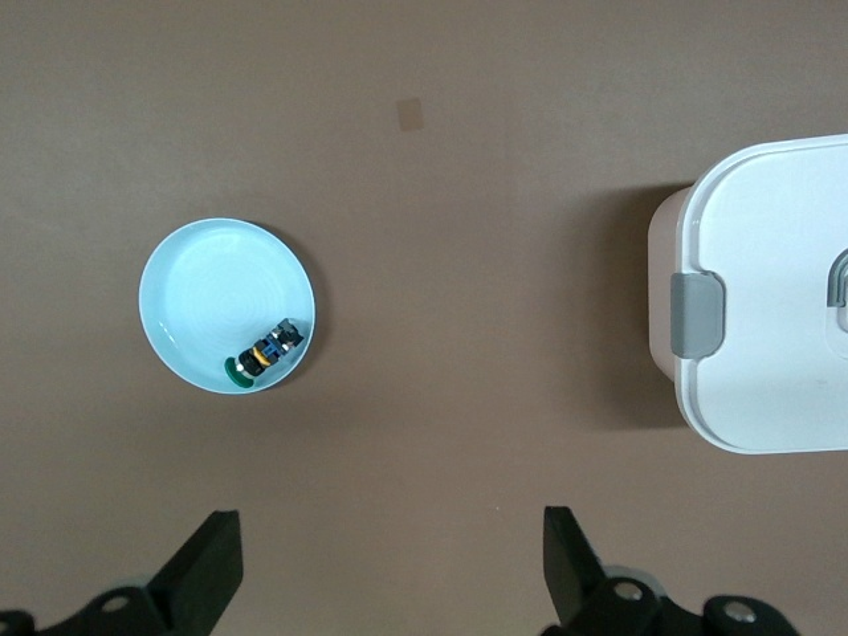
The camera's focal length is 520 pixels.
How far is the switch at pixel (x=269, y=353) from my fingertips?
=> 0.381 m
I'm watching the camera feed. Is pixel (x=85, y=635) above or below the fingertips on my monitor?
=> below
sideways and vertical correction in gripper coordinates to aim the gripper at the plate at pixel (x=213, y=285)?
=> 0.217 m left / 0.069 m up
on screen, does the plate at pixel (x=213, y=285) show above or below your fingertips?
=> above
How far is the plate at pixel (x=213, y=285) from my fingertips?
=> 0.447 m
